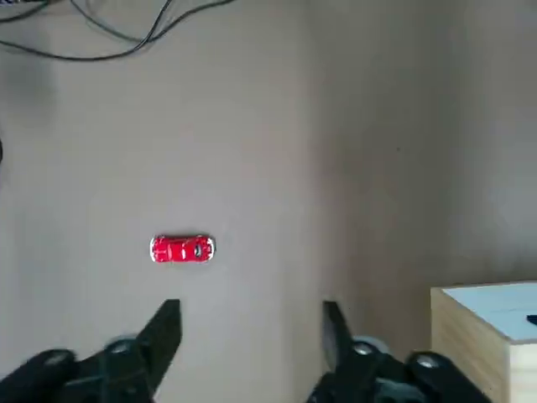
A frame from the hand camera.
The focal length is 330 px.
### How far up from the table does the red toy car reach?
2.8 cm

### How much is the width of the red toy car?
4.2 cm

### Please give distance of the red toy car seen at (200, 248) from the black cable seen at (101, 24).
43.7 cm

